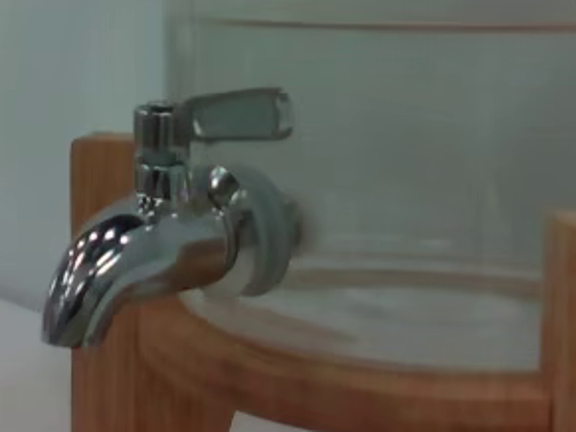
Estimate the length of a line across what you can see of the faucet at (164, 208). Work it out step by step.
Physical span ~ 4.4 cm
Endpoints: (151, 104), (175, 291)
Span in pixels = sqrt((175 - 151)**2 + (291 - 104)**2) = 189 px
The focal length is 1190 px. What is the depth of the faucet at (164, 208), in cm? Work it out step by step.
Distance = focal length * physical span / span in pixels = 1190 * 4.4 / 189 = 27.7 cm
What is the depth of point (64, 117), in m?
0.649
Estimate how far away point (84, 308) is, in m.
0.271
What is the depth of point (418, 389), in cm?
27.4
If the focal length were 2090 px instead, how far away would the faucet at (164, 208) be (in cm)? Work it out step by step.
Distance = focal length * physical span / span in pixels = 2090 * 4.4 / 189 = 48.7 cm
